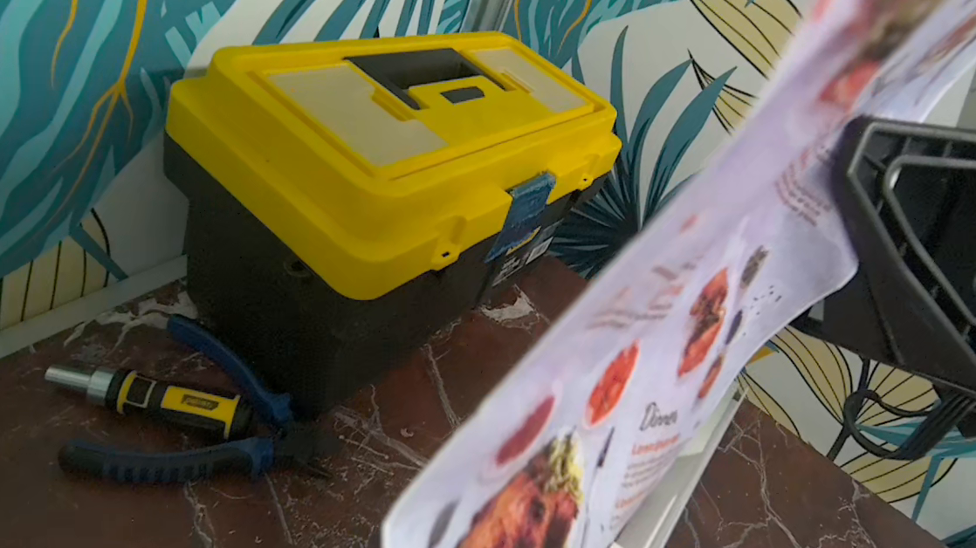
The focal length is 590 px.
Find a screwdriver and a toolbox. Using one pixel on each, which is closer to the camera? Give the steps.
Screwdriver: at (189, 407), depth ≈ 35.2 cm
Toolbox: at (381, 170), depth ≈ 31.5 cm
Compare the depths: 31.5 < 35.2
Closer: toolbox
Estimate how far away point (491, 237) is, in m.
0.407
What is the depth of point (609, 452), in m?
0.123
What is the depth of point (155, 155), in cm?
42.2
